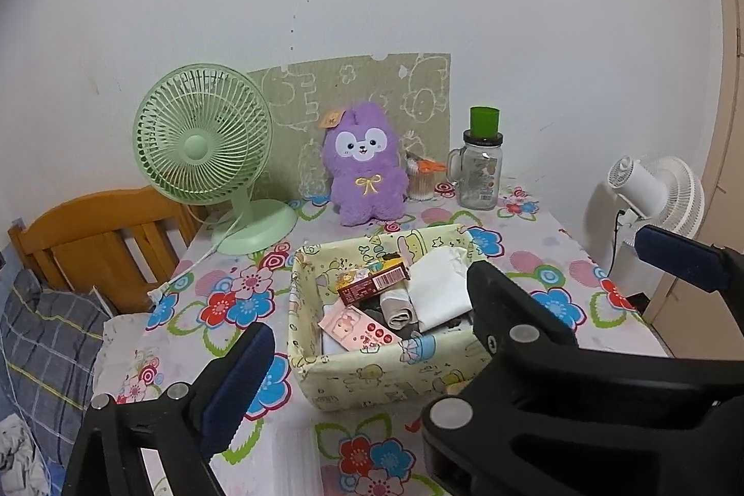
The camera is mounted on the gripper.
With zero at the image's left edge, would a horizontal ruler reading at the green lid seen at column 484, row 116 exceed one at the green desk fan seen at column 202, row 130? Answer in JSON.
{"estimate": "yes"}
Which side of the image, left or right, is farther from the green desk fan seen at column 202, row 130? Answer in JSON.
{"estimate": "right"}
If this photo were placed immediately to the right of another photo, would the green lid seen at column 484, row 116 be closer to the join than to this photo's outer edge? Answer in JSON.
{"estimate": "no"}
